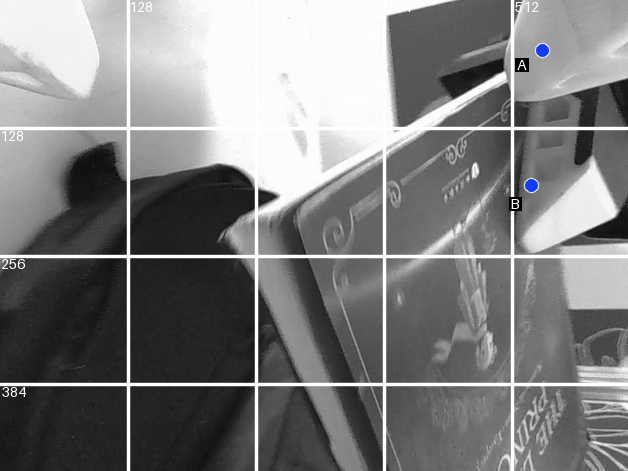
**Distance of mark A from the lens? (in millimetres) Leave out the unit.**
82

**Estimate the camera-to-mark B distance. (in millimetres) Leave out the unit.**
164

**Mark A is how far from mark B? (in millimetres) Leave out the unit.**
92

